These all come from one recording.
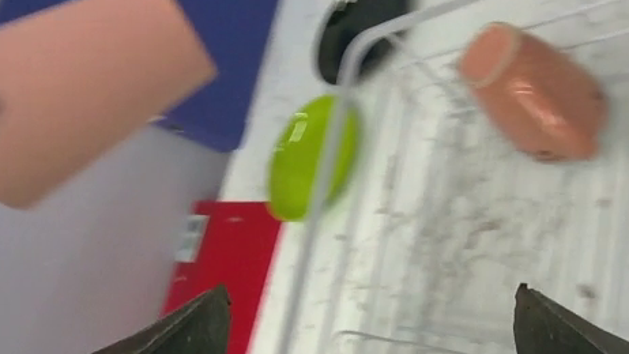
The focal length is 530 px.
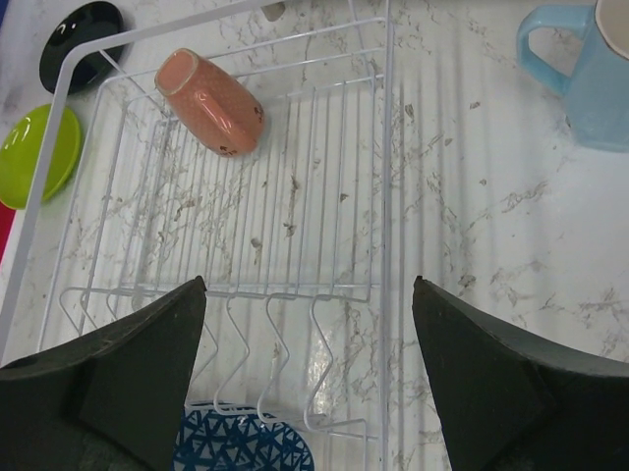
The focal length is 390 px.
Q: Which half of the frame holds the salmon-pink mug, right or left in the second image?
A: left
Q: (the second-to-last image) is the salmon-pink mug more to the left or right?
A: right
